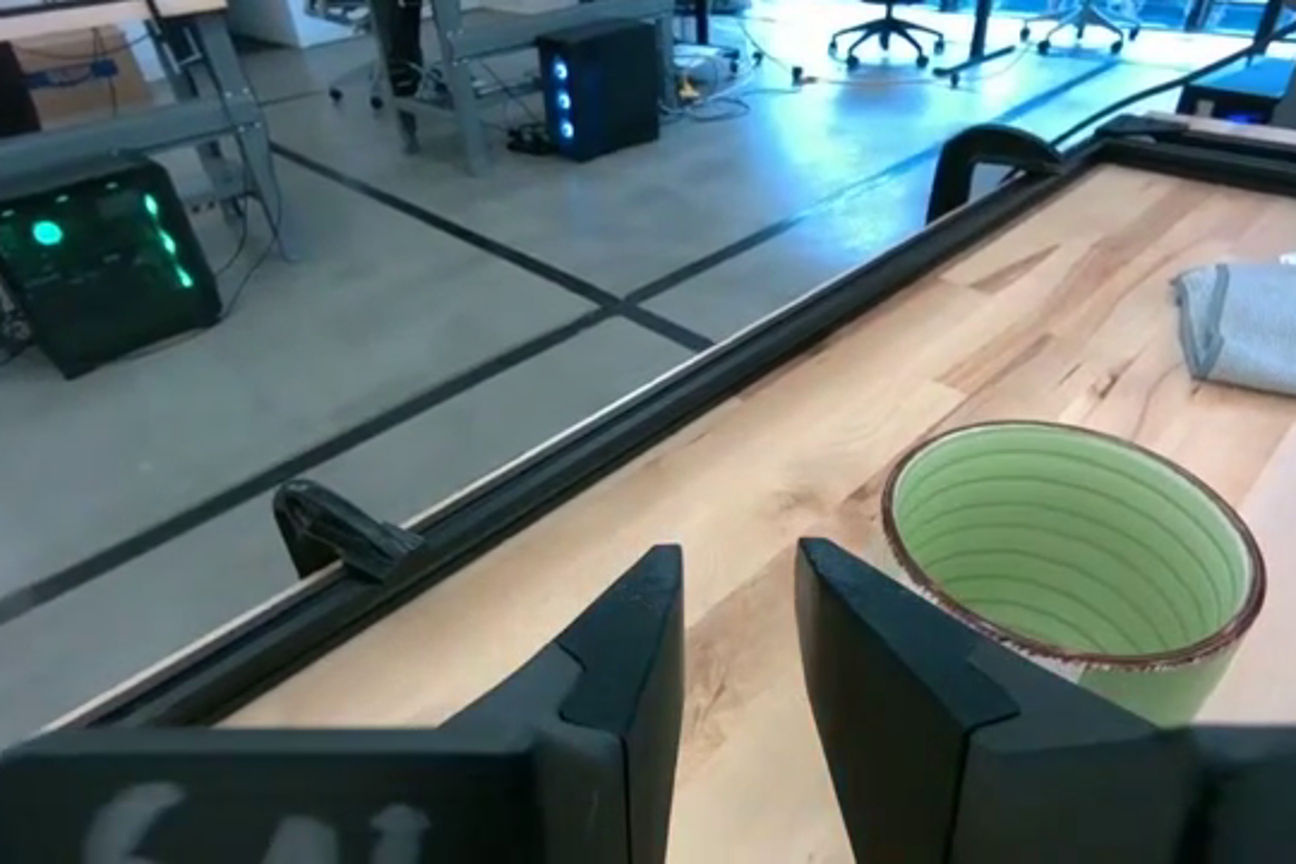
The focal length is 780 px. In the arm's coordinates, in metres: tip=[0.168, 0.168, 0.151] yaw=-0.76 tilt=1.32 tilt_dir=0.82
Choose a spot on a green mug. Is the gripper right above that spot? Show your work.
Green mug: pixel (1057, 536)
Spot straight below the gripper: below the picture
Gap right in the picture ~ 0.104 m
Gap up in the picture ~ 0.098 m
Picture right, in the arm's axes = (cos(yaw), sin(yaw)) = (cos(-0.76), sin(-0.76)) = (0.725, -0.689)
Picture up, in the arm's axes = (-sin(yaw), cos(yaw)) = (0.689, 0.725)
Move = gap right * picture right + gap up * picture up = 0.104 * (0.725, -0.689) + 0.098 * (0.689, 0.725) = (0.143, -0.001) m
Goal = tip + move = (0.168, 0.168) + (0.143, -0.001) = (0.311, 0.167) m
Distance to move = sqrt(0.143**2 + (-0.001)**2) = 0.143 m
Lined up (within 0.02 m)? 0.143 >= 0.02, so no
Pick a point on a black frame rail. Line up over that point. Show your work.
Black frame rail: pixel (392, 560)
Spot straight below the gripper: below the picture
Gap right in the picture ~ -0.126 m
Gap up in the picture ~ 0.153 m
Picture right, in the arm's axes = (cos(yaw), sin(yaw)) = (cos(-0.76), sin(-0.76)) = (0.725, -0.689)
Picture up, in the arm's axes = (-sin(yaw), cos(yaw)) = (0.689, 0.725)
Move = gap right * picture right + gap up * picture up = -0.126 * (0.725, -0.689) + 0.153 * (0.689, 0.725) = (0.014, 0.198) m
Goal = tip + move = (0.168, 0.168) + (0.014, 0.198) = (0.182, 0.366) m
Distance to move = sqrt(0.014**2 + 0.198**2) = 0.198 m
Lined up to begin with (within 0.02 m)? 0.198 >= 0.02, so no
